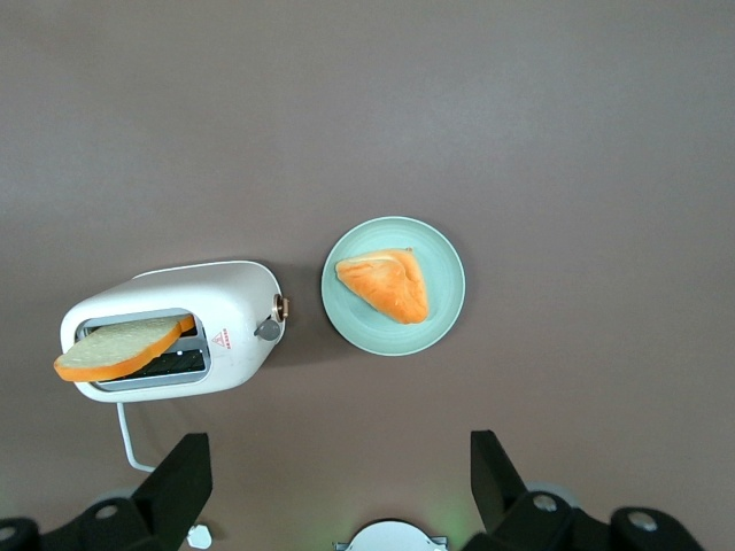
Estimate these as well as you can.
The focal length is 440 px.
(1) Camera distance of the small brass knob at (279, 304)?
[1] 60 cm
[2] 29 cm
Solution: 1
(2) Find out if the toaster button at (265, 330) is farther than 100 cm from the camera
[1] Yes
[2] No
Solution: 2
(3) What's the distance to the spot at pixel (458, 76) from the camera position?
[1] 58 cm
[2] 30 cm
[3] 113 cm
[4] 218 cm
Solution: 1
(4) How far is it from the toaster button at (265, 330) over to the small brass knob at (279, 304)?
[1] 10 cm
[2] 7 cm
Solution: 1
(5) what depth is the spot at pixel (47, 260) at
[1] 64 cm
[2] 126 cm
Solution: 1
(6) Measure the spot at pixel (631, 494) to the spot at pixel (47, 260), straight line.
[1] 49 cm
[2] 377 cm
[3] 97 cm
[4] 191 cm
Solution: 3
